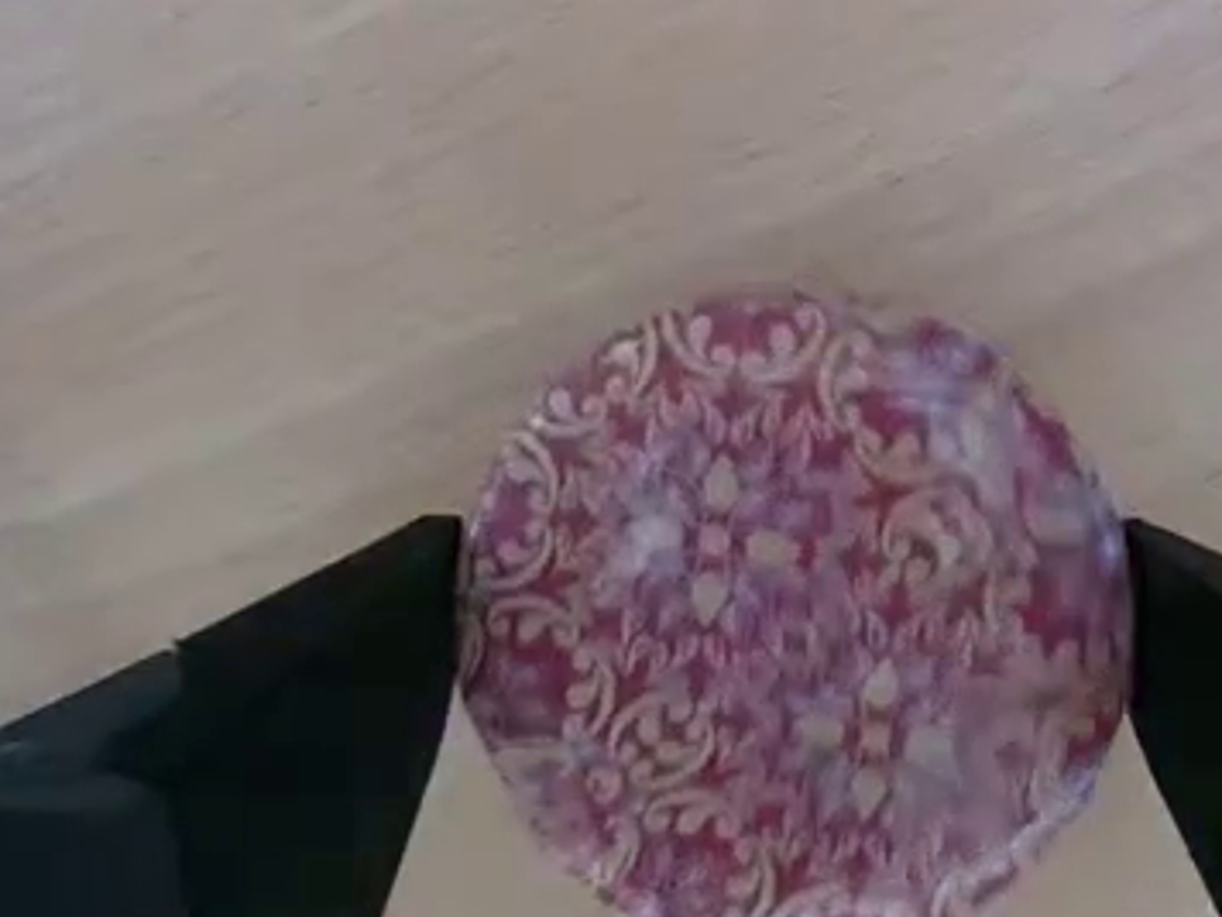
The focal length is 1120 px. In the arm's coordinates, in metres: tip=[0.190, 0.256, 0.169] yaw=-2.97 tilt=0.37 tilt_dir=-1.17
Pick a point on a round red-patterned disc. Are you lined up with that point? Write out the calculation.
Round red-patterned disc: pixel (801, 599)
Where the gripper would land: (795, 574)
Offset right in the image ~ 0.001 m
Offset up in the image ~ 0.003 m
Image right, in the arm's axes = (cos(yaw), sin(yaw)) = (cos(-2.97), sin(-2.97)) = (-0.985, -0.171)
Image up, in the arm's axes = (-sin(yaw), cos(yaw)) = (0.171, -0.985)
Move = offset right * image right + offset up * image up = 0.001 * (-0.985, -0.171) + 0.003 * (0.171, -0.985) = (0.000, -0.003) m
New position = tip + move = (0.190, 0.256) + (0.000, -0.003) = (0.190, 0.253) m
Length of the move = sqrt(0.000**2 + (-0.003)**2) = 0.003 m
Lined up (within 0.02 m)? 0.003 < 0.02, so yes
